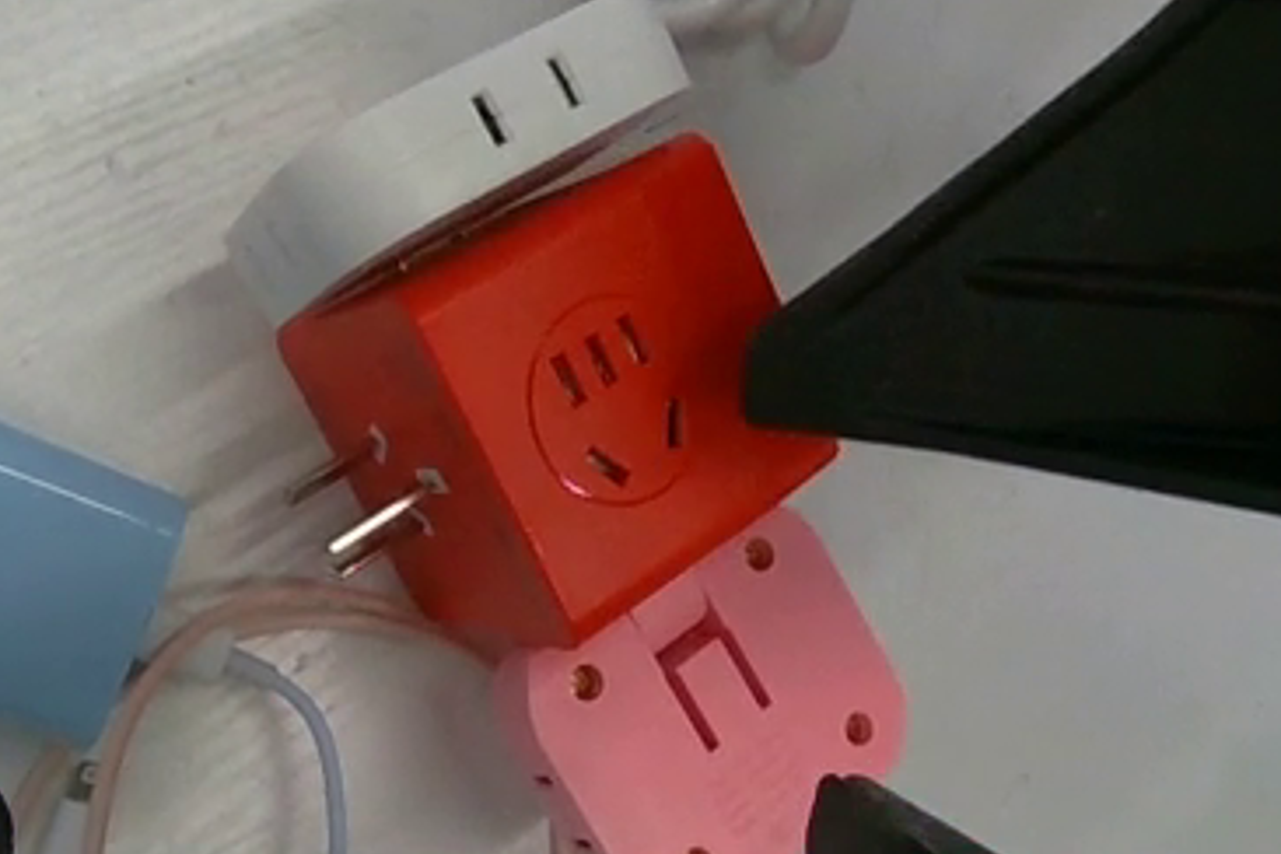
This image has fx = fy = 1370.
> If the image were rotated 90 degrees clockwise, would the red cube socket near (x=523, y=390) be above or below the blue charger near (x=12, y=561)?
Below
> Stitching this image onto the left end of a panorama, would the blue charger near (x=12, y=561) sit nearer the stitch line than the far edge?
No
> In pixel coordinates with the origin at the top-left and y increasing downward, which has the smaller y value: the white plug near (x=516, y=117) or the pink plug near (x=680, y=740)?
The white plug
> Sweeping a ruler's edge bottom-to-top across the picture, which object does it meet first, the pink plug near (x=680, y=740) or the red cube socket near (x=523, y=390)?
The pink plug
